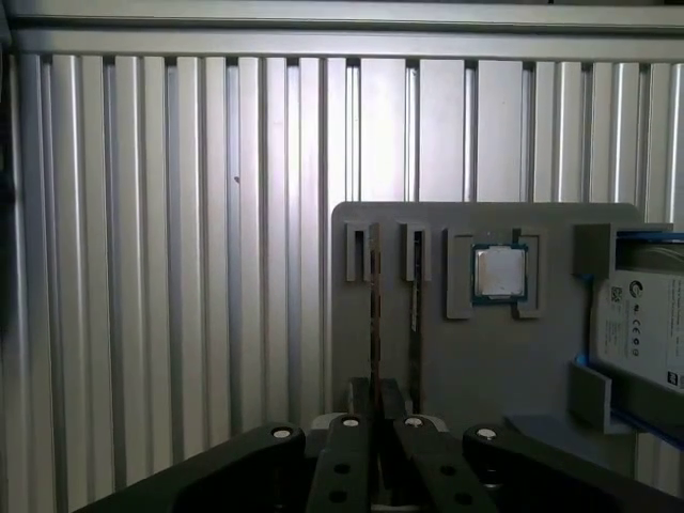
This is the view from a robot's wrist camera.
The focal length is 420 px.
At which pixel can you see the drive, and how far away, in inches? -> (641, 322), 9 inches
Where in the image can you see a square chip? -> (499, 273)
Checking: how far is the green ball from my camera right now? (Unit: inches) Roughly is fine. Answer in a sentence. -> I'd need a view that shows the green ball, and this one doesn't.
